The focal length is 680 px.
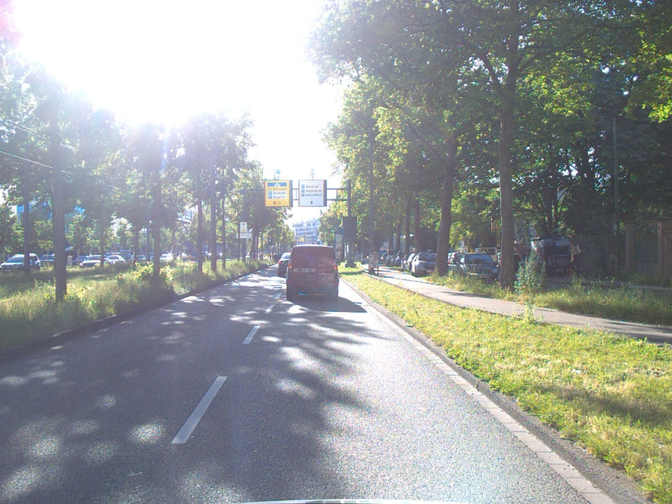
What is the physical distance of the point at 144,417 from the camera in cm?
643

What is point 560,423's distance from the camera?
5.78 meters

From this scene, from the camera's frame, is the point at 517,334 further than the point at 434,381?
Yes

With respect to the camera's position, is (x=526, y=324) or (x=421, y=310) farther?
(x=421, y=310)

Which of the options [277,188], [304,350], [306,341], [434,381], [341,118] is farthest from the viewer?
[277,188]

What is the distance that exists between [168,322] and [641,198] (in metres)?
39.6

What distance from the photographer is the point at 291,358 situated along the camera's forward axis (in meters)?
9.85

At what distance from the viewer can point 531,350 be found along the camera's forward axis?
927 centimetres

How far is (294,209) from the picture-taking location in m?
65.4

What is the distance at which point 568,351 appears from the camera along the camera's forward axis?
30.0 feet

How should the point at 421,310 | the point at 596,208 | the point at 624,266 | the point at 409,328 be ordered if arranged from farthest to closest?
the point at 596,208 > the point at 624,266 > the point at 421,310 > the point at 409,328

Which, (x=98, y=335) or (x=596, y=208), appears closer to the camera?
(x=98, y=335)

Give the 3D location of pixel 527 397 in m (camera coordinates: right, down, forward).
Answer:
(1.89, 1.36, 6.73)

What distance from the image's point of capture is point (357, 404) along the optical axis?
7.06 meters

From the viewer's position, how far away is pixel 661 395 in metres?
6.22

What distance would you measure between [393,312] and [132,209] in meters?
52.4

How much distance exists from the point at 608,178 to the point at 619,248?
18220mm

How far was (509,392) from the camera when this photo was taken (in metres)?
7.10

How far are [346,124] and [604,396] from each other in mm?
37586

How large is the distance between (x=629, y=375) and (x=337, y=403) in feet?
10.5

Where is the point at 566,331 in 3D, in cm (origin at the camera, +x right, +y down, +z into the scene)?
(366, 120, 1084)

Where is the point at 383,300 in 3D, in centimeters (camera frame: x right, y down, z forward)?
(139, 135, 1986)

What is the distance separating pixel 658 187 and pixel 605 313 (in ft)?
113
